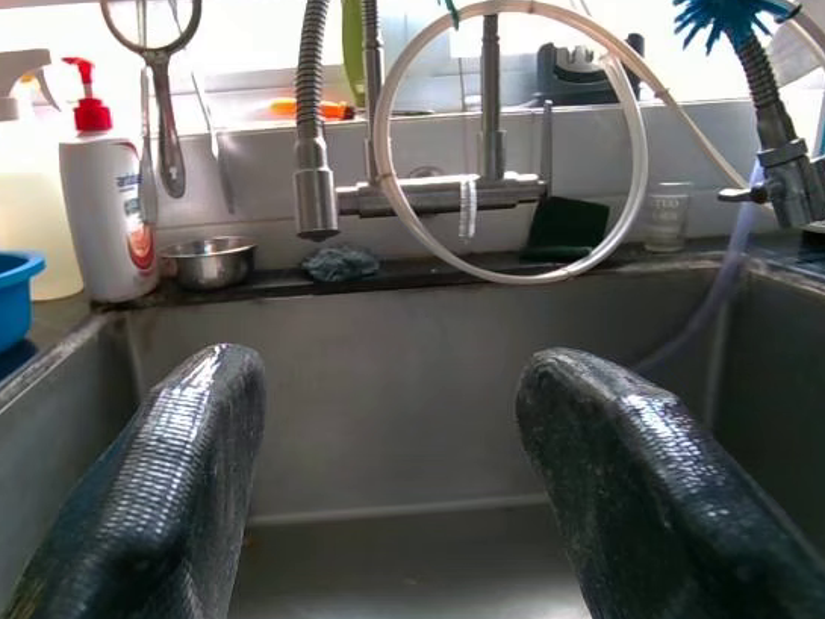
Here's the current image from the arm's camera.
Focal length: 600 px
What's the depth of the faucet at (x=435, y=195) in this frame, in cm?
It's 51.0 cm away.
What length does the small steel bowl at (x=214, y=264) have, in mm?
Probably 81 mm.
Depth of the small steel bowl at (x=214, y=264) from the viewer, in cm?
Somewhere near 51.7 cm.
